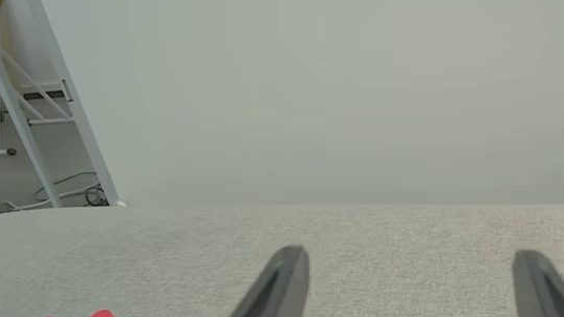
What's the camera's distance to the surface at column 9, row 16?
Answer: 314 centimetres.
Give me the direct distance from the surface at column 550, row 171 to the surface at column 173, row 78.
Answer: About 56 centimetres apart.
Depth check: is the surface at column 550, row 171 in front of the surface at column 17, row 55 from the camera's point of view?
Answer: Yes.
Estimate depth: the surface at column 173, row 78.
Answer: Roughly 83 centimetres.
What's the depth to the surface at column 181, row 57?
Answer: Close to 80 centimetres.
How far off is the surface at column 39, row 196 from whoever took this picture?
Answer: It's roughly 192 centimetres from the lens.
